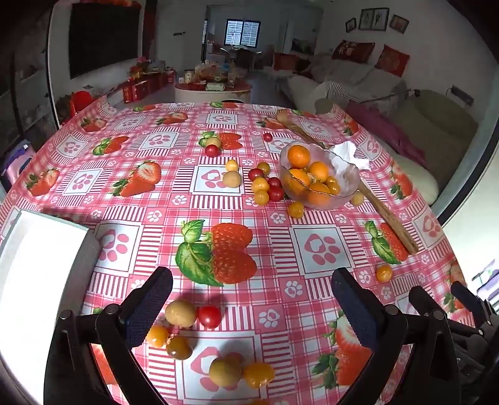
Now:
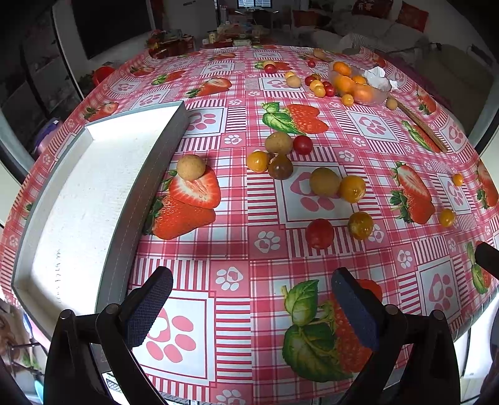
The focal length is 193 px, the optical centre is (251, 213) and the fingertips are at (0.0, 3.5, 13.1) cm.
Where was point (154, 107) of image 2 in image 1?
[67, 222]
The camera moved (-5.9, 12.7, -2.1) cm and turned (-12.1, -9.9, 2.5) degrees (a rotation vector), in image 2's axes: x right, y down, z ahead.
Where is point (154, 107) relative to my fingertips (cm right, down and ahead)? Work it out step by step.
Match in image 1: (67, 222)
Lens distortion: too large to triangulate
Depth by eye ≈ 20.4 cm
Right of the camera ≈ -12.9 cm
Down from the camera ≈ -14.0 cm
Offset = (right, down, depth) - fingertips = (-12.9, -14.0, 20.4) - (0.0, 3.5, 13.1) = (-12.9, -17.5, 7.3) cm
Between the fingers? no
